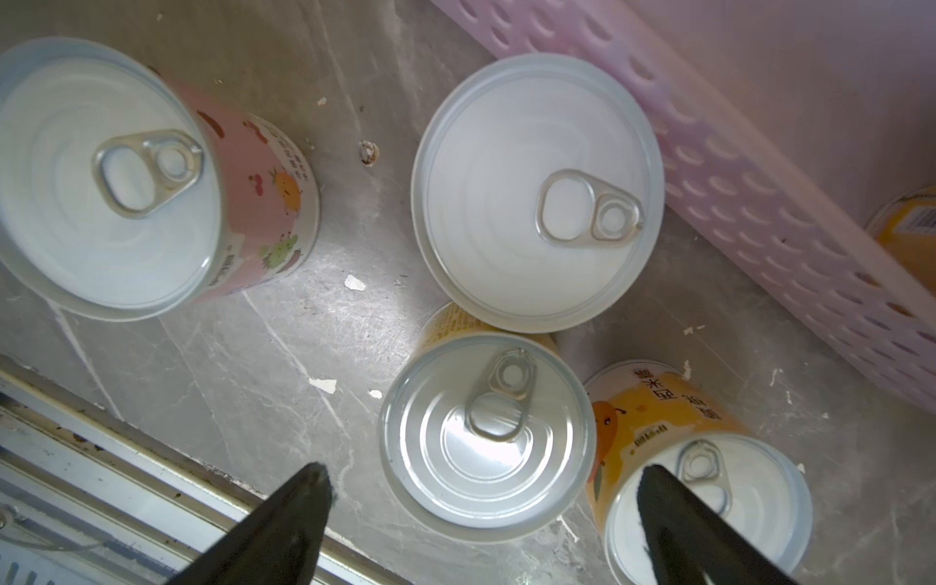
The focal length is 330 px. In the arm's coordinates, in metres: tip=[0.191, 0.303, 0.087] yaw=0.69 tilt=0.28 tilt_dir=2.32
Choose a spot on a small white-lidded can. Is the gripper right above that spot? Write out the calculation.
Small white-lidded can: at (485, 427)
Spot straight below the gripper: (481, 435)
Error right in the image ≈ 0.002 m
Error up in the image ≈ 0.002 m
Image right, in the arm's axes = (cos(yaw), sin(yaw)) = (cos(0.69), sin(0.69)) = (0.771, 0.637)
Image up, in the arm's axes = (-sin(yaw), cos(yaw)) = (-0.637, 0.771)
Move = error right × image right + error up × image up = 0.002 × (0.771, 0.637) + 0.002 × (-0.637, 0.771) = (0.000, 0.003) m
Goal = tip + move = (0.191, 0.303) + (0.000, 0.003) = (0.191, 0.306) m
Length of the move = √(0.000² + 0.003²) = 0.003 m
Lined up (within 0.02 m)? 0.003 < 0.02, so yes
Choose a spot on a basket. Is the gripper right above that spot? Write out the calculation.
Basket: at (739, 191)
Spot straight below the gripper: (481, 435)
Error right in the image ≈ 0.073 m
Error up in the image ≈ 0.077 m
Image right, in the arm's axes = (cos(yaw), sin(yaw)) = (cos(0.69), sin(0.69)) = (0.771, 0.637)
Image up, in the arm's axes = (-sin(yaw), cos(yaw)) = (-0.637, 0.771)
Move = error right × image right + error up × image up = 0.073 × (0.771, 0.637) + 0.077 × (-0.637, 0.771) = (0.007, 0.106) m
Goal = tip + move = (0.191, 0.303) + (0.007, 0.106) = (0.198, 0.409) m
Length of the move = √(0.007² + 0.106²) = 0.106 m
Lined up (within 0.02 m)? 0.106 ≥ 0.02, so no
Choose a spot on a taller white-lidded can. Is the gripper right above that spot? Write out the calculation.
Taller white-lidded can: at (537, 171)
Spot straight below the gripper: (481, 435)
Error right in the image ≈ 0.017 m
Error up in the image ≈ 0.083 m
Image right, in the arm's axes = (cos(yaw), sin(yaw)) = (cos(0.69), sin(0.69)) = (0.771, 0.637)
Image up, in the arm's axes = (-sin(yaw), cos(yaw)) = (-0.637, 0.771)
Move = error right × image right + error up × image up = 0.017 × (0.771, 0.637) + 0.083 × (-0.637, 0.771) = (-0.040, 0.075) m
Goal = tip + move = (0.191, 0.303) + (-0.040, 0.075) = (0.151, 0.378) m
Length of the move = √((-0.040)² + 0.075²) = 0.085 m
Lined up (within 0.02 m)? 0.085 ≥ 0.02, so no
